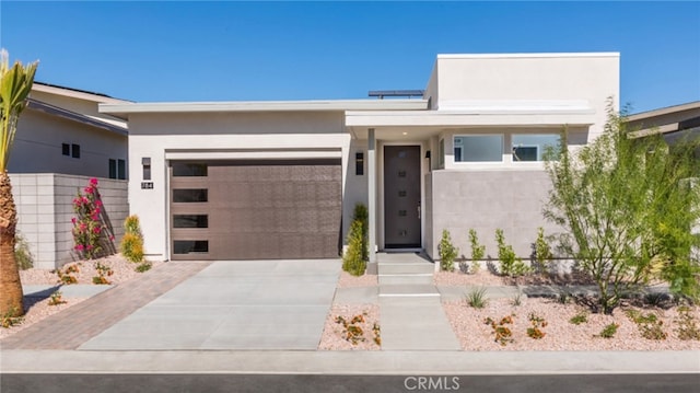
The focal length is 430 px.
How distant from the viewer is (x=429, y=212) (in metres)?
9.89

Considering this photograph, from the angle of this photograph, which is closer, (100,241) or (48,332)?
(48,332)

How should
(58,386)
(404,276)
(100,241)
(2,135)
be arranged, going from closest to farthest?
(58,386), (2,135), (404,276), (100,241)

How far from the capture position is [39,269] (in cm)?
985

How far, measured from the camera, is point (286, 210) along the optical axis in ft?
38.5

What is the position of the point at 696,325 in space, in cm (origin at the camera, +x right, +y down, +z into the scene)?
(501, 187, 629)

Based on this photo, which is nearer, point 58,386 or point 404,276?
point 58,386

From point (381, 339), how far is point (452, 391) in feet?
5.00

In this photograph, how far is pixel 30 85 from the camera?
22.4ft

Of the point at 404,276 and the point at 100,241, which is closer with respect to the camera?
the point at 404,276

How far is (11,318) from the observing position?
6.68 meters

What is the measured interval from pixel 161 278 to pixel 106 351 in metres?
4.33

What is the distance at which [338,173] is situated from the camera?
11703mm

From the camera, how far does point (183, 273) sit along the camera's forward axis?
10352mm

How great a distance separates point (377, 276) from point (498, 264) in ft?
8.58

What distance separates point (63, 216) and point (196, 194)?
309 cm

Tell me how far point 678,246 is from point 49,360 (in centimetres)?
883

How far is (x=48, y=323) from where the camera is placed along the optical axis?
675 cm

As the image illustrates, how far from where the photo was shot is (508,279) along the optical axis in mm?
8883

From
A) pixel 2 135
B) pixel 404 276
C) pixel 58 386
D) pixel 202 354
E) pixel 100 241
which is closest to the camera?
pixel 58 386

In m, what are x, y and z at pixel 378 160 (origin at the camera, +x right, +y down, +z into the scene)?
(0.76, -0.94, 11.35)

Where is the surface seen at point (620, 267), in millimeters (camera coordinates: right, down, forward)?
(4194, 1101, 6730)

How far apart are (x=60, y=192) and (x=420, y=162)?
8.74m
